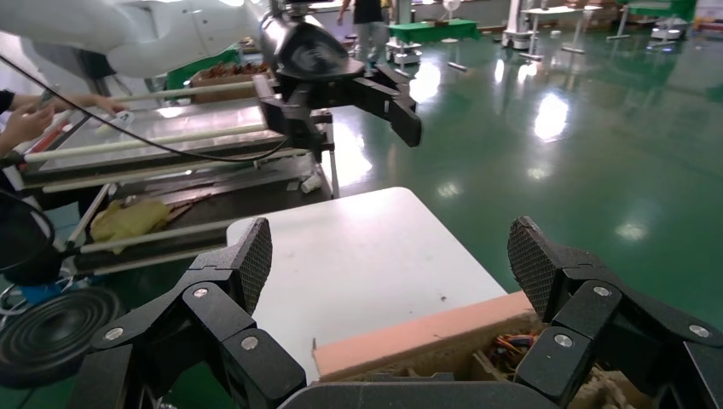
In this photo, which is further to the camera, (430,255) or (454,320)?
(430,255)

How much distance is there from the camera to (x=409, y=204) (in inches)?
44.69

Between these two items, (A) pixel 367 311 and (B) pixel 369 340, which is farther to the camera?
(A) pixel 367 311

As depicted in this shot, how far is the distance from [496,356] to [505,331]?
0.03 m

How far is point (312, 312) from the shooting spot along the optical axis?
0.79 m

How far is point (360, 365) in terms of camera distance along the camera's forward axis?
0.39 m

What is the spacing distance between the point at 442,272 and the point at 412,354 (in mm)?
505

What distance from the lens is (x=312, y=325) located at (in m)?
0.76

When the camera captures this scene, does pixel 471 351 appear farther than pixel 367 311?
No

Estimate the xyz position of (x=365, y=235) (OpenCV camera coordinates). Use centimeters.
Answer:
(0.3, 7.3, 101.2)

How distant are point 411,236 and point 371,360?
63.0 centimetres

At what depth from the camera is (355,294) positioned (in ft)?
2.72

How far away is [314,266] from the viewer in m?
0.91

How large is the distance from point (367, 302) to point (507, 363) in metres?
0.43

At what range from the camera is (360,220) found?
3.526 ft

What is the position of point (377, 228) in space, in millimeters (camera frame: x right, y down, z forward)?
(37, 56, 1036)

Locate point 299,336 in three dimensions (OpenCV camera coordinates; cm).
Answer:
(-12.7, 25.4, 73.4)

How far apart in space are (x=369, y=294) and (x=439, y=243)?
0.848 ft

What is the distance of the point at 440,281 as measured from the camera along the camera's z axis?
2.822 feet

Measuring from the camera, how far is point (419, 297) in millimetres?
817

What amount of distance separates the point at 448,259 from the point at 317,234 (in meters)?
0.35
